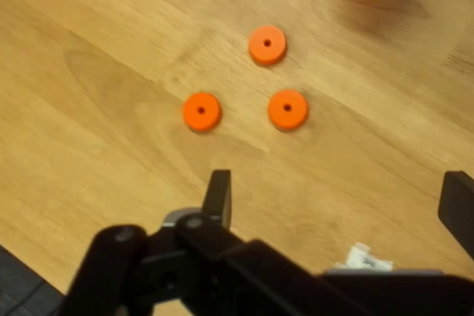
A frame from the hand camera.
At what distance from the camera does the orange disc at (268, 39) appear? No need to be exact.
I'd say 37 cm.
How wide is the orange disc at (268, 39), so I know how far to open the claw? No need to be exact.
Something like 4 cm.
